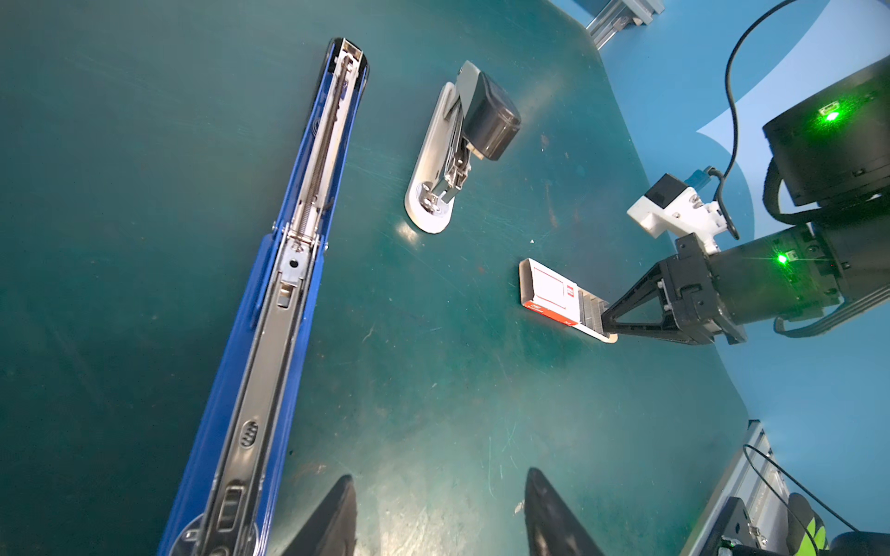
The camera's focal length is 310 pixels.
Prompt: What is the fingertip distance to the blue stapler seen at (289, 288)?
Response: 98 millimeters

